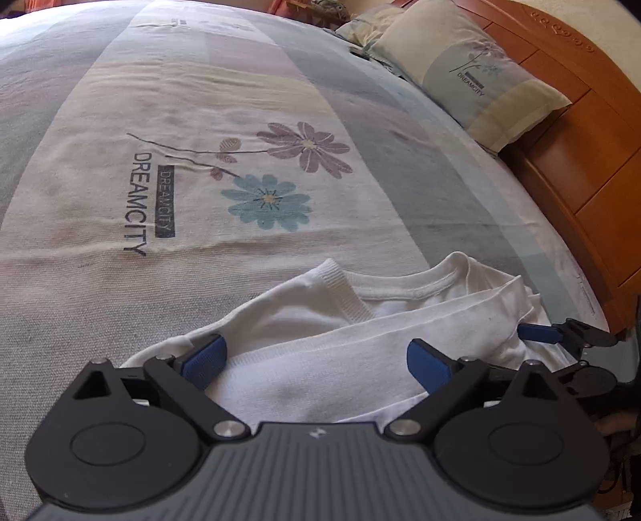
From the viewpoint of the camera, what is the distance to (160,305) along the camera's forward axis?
0.144m

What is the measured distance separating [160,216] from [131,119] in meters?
0.131

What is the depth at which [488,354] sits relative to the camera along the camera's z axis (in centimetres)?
20.7

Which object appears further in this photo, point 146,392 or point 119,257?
point 119,257

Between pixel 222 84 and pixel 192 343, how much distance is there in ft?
1.090

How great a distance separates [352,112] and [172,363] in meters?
0.430

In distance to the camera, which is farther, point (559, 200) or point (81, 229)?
point (559, 200)

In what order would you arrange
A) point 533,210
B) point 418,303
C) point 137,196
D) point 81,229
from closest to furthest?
point 81,229 < point 137,196 < point 418,303 < point 533,210

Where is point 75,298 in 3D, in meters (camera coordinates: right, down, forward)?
(-0.129, 0.015, 0.120)

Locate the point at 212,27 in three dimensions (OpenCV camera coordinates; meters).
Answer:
(-0.244, -0.566, 0.489)

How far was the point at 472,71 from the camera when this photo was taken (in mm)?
653

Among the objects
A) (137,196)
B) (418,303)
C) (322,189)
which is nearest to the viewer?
(137,196)

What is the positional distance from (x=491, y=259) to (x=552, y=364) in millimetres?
156

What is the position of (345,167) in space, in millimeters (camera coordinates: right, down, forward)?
(30, -110, 305)

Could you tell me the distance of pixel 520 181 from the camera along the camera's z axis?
0.767 m

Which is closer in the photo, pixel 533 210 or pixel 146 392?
pixel 146 392

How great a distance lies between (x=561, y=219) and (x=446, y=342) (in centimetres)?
81.8

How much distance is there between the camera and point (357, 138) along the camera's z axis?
1.181 ft

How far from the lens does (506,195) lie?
1.819 feet

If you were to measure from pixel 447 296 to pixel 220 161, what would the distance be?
228mm

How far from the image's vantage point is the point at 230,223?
19.9cm

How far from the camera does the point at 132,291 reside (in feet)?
0.461

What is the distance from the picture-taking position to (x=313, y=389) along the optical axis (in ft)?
0.458
